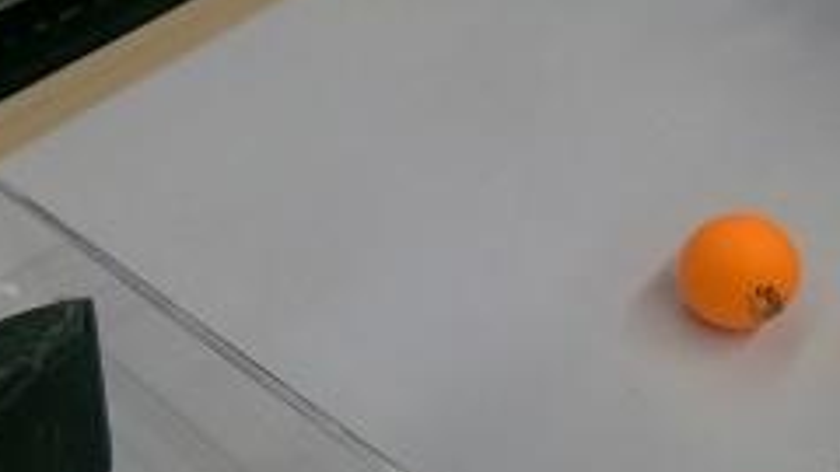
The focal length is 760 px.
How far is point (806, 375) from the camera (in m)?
0.263
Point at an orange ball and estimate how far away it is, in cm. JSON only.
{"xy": [740, 256], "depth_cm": 25.7}
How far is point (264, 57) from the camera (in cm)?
46.2
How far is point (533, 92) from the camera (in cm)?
40.8
